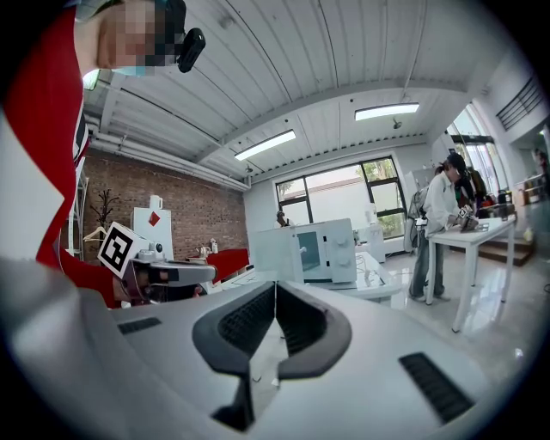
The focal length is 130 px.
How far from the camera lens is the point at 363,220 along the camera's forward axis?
3.017m

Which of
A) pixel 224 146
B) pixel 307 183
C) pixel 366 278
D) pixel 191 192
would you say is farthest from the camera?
pixel 307 183

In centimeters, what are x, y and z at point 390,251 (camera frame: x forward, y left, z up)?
(236.7, -267.0, -80.4)

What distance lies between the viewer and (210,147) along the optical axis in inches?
88.94

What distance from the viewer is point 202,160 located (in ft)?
7.811

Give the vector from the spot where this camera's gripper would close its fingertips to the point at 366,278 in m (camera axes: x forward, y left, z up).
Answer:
(0.334, -0.383, -0.200)

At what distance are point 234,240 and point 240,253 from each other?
0.813 m

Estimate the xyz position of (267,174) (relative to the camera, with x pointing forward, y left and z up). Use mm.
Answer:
(3803, 229, 1265)

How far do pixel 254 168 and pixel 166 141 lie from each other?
2.240m

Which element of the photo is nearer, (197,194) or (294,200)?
(197,194)

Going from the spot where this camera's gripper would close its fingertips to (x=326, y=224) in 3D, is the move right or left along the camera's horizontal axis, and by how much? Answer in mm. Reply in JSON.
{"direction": "right", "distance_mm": 204}

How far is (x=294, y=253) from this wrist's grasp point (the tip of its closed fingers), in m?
0.231

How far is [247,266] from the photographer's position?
324.7cm

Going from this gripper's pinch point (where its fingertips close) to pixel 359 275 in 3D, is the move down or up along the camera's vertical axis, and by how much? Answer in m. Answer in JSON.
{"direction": "down", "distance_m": 0.204}

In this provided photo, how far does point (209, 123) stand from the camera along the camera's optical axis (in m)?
1.732

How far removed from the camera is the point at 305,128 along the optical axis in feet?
7.267

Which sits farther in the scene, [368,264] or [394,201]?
[394,201]

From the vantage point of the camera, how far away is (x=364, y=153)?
111.47 inches

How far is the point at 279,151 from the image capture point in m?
2.915

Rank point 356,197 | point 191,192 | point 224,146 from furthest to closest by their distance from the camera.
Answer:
point 356,197
point 191,192
point 224,146

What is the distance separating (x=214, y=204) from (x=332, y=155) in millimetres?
3335

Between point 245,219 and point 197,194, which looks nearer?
point 197,194

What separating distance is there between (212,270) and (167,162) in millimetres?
2783

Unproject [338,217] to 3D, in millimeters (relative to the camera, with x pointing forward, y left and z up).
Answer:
(3293, -1694, -31)

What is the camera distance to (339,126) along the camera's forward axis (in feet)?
7.145

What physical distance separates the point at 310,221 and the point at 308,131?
227.8cm

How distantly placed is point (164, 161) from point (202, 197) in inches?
45.39
